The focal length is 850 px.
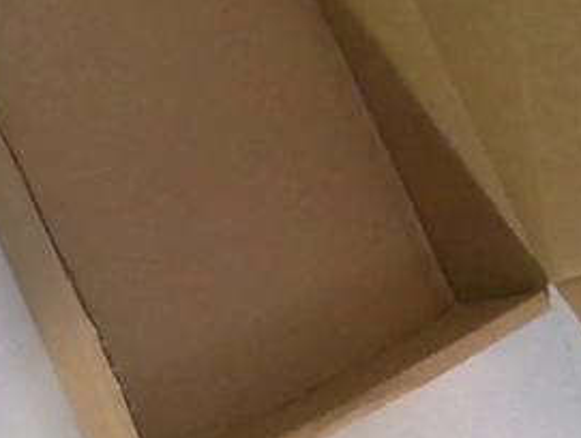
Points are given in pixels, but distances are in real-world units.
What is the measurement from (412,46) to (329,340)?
113 millimetres

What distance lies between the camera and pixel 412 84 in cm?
32.3

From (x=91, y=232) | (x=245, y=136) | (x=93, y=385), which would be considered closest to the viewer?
(x=93, y=385)

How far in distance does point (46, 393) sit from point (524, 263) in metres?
0.17

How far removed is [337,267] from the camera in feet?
1.06

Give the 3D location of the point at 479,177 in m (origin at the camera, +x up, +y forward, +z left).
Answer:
(0.015, 0.314, -0.069)

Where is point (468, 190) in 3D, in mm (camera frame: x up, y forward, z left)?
(11, 320, -66)

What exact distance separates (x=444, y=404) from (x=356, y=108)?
124 mm

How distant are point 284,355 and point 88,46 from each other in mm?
130

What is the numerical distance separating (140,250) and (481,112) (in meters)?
0.13

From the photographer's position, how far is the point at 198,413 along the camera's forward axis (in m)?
0.28

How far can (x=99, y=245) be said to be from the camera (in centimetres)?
28.0

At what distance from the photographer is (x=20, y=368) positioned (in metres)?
0.26

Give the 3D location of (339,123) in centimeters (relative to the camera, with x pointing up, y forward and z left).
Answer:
(3.8, 34.0, -1.9)

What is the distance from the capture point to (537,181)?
29.4 cm

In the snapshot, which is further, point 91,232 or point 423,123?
point 423,123

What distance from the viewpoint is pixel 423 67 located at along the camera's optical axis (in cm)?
31.5

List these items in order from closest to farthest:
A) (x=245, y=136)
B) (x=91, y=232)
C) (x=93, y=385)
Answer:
(x=93, y=385), (x=91, y=232), (x=245, y=136)

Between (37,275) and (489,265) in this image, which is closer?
(37,275)

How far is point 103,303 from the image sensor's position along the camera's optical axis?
10.83 inches

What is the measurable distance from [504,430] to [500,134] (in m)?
0.13

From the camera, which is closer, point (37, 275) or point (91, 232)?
point (37, 275)

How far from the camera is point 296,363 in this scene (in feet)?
1.00
